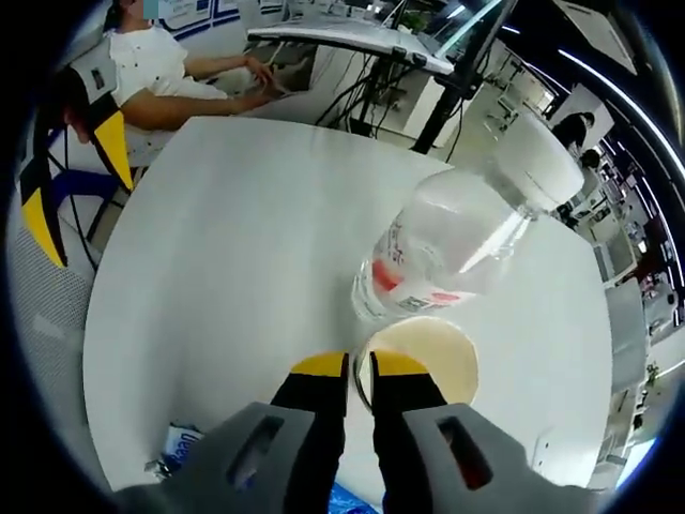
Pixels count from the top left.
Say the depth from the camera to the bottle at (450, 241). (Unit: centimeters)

Around 8.2 centimeters.

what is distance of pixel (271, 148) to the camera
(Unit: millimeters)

I'd say 248 millimeters.

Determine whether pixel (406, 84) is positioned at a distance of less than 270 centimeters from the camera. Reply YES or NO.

YES

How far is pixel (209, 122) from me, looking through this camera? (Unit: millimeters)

Approximately 248 millimeters.

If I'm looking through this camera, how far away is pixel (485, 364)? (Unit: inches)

Looks like 7.4 inches.

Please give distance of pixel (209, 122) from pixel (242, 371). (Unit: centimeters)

About 33.3 centimeters, straight-line.

